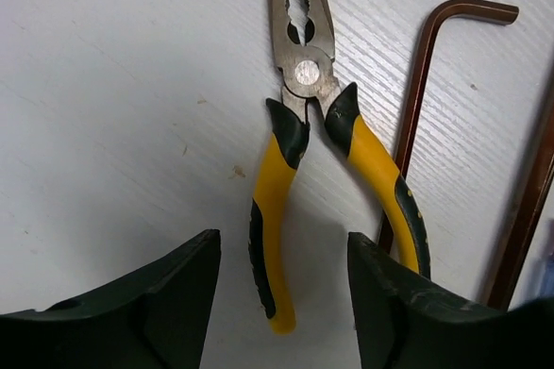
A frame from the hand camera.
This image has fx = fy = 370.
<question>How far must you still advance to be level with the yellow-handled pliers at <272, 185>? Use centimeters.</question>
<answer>1.5 cm</answer>
